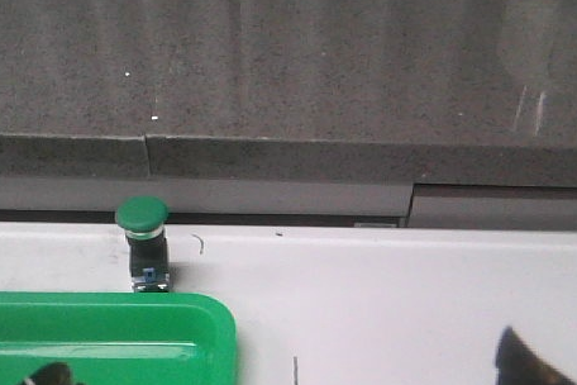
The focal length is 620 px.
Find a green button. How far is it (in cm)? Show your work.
Location: (141, 214)
Endpoints: (115, 214), (167, 214)
Apparent size = 167 − 115 = 52 px
Real size ≈ 3.7 cm
Distance from the camera = focal length × real size ÷ apparent size = 620 × 3.7 ÷ 52 = 44.1 cm
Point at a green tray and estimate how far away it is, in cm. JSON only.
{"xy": [155, 353], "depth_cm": 45.0}
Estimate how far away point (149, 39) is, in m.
0.63
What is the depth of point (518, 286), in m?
0.51
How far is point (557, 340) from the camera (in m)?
0.47
